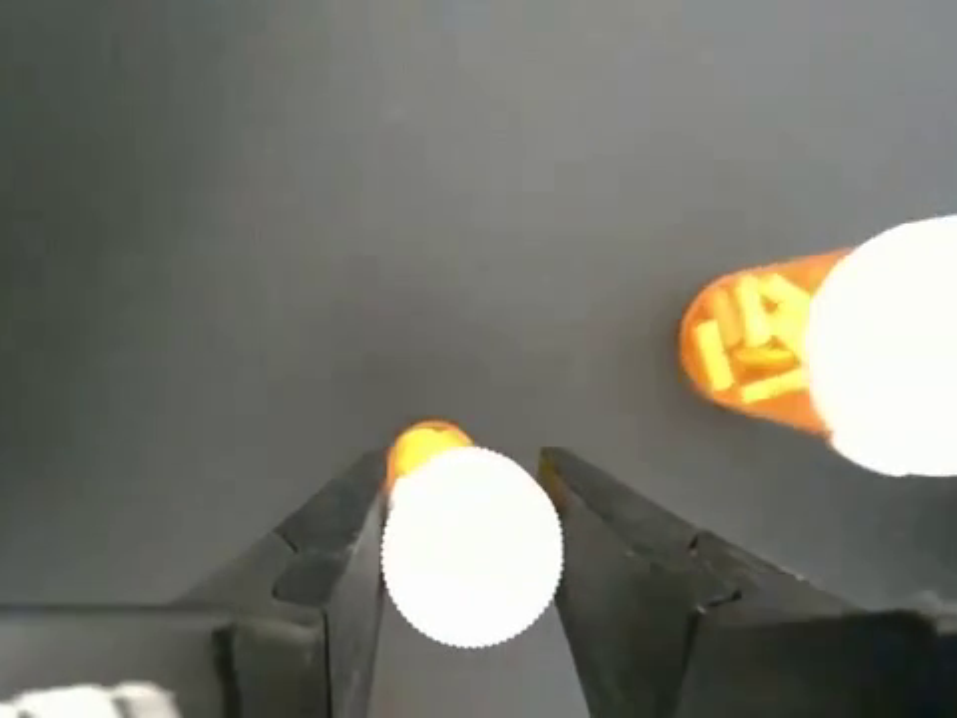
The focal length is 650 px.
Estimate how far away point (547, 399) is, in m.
0.175
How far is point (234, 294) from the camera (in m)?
0.173
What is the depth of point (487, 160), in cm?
17.3
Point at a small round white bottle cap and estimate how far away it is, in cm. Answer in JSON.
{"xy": [920, 326], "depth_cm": 10.9}
